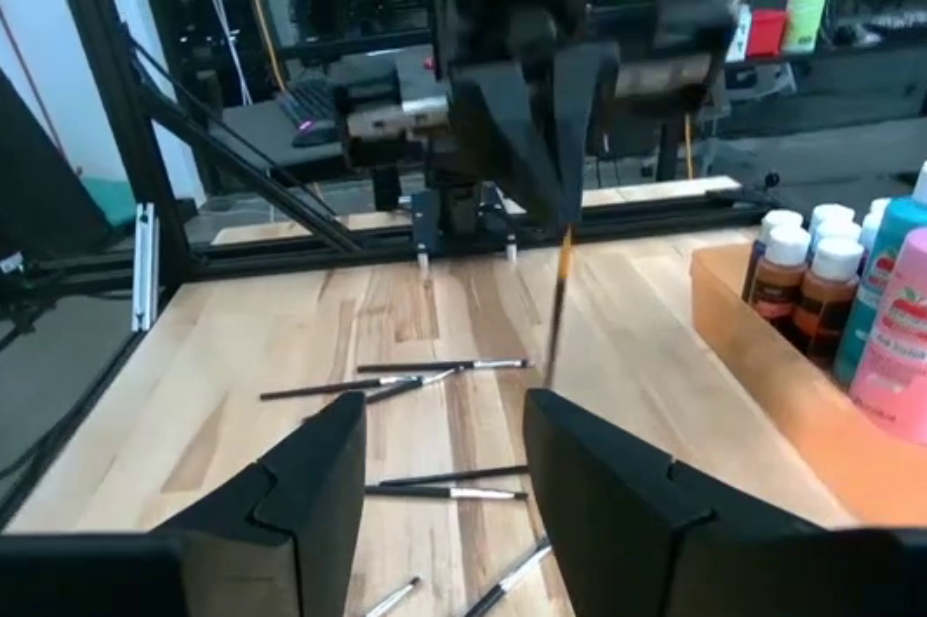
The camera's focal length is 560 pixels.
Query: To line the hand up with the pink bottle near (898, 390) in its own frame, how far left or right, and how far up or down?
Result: right: 29.9 cm / down: 11.2 cm
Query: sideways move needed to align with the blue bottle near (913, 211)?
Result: right: 31.0 cm
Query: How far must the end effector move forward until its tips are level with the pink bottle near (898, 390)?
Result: 21.3 cm
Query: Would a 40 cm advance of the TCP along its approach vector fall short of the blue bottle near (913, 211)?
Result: no
